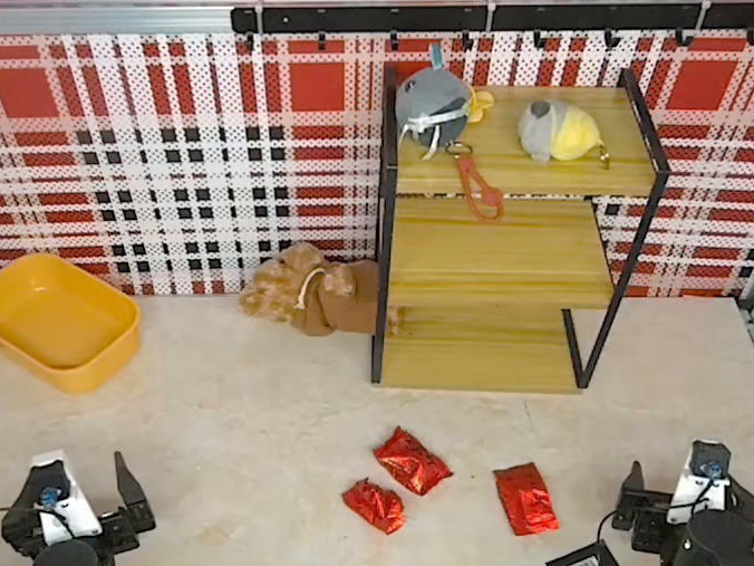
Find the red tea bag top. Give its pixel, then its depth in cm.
(405, 458), 103.2 cm
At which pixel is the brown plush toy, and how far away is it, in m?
(322, 297), 1.109 m
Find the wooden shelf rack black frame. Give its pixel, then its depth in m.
(515, 269), 1.027 m
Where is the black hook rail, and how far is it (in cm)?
(539, 18), 90.9 cm
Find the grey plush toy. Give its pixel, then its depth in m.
(433, 105), 0.867 m
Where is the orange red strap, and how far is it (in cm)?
(486, 201), 86.5 cm
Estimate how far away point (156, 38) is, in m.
0.96
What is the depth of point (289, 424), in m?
1.09
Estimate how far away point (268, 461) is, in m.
1.06
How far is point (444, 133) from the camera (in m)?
0.87
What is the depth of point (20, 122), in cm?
104.9
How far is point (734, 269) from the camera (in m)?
1.24
